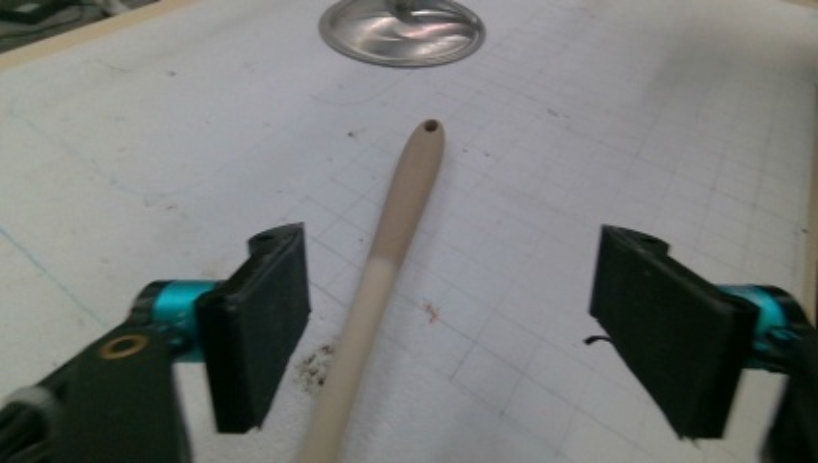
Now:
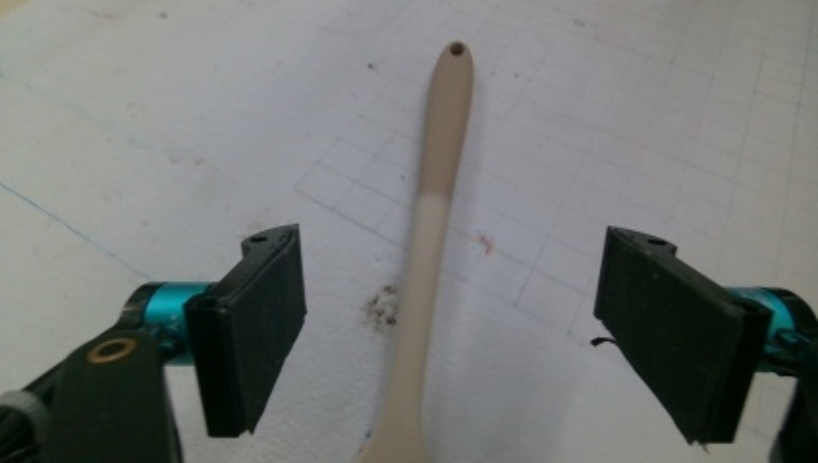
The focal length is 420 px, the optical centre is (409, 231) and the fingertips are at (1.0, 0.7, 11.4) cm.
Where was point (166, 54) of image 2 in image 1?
[166, 107]
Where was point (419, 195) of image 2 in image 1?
[370, 257]
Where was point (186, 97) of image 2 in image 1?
[173, 146]
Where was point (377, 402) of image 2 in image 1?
out of view
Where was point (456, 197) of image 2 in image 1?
[408, 263]
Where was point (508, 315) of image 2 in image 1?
[442, 387]
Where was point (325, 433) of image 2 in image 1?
out of view
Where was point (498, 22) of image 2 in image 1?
[477, 105]
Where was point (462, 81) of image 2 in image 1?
[431, 154]
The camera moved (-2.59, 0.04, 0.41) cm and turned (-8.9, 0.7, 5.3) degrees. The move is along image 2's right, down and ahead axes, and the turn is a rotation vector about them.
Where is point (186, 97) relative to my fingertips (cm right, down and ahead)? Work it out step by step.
Match in image 1: (173, 146)
Lens distortion: small
With the camera's turn undone = (173, 146) rotated by (8.9, -0.7, -5.3) degrees = (146, 99)
Shift in x = 146 - 186 = -40 px
Pixels from centre = 146 - 409 = -263 px
Depth = (focal length × move right - pixels from centre × move ahead) / shift = (420 × (-2.59) - (-263) × 0.41) / (-40) = (-1087.8 - (-107.83)) / (-40) = -979.97 / (-40) = 24.5 cm
Right of the camera = (x - centre x) × depth / focal length = (186 - 409) × 24.5 / 420 = -13.0 cm
Down from the camera = (y - centre y) × depth / focal length = (97 - 231) × 24.5 / 420 = -7.8 cm
Offset = (right, down, depth) - fingertips = (-13.0, -7.8, 24.5) - (1.0, 0.7, 11.4) = (-14.0, -8.5, 13.1) cm
Between the fingers? no
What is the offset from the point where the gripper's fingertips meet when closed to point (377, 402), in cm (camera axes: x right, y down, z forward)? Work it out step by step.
Match in image 1: out of view, so can't triangulate
Depth ≈ 15.9 cm
Right of the camera = (x - centre x) × depth / focal length = (377 - 409) × 15.9 / 420 = -1.2 cm
Down from the camera = (y - centre y) × depth / focal length = (402 - 231) × 15.9 / 420 = 6.5 cm
Offset = (right, down, depth) - fingertips = (-1.2, 6.5, 15.9) - (1.0, 0.7, 11.4) = (-2.2, 5.8, 4.5) cm
Between the fingers? no
